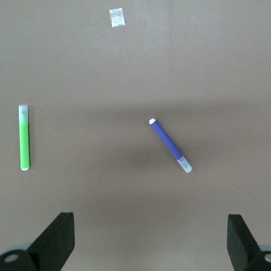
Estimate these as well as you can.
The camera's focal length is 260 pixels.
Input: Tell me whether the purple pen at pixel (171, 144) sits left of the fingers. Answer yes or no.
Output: No
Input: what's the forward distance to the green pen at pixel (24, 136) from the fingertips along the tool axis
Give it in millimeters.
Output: 344 mm.
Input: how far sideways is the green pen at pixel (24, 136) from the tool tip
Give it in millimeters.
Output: I'd say 273 mm left.
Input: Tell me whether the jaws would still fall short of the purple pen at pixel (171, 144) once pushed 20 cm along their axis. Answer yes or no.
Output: Yes
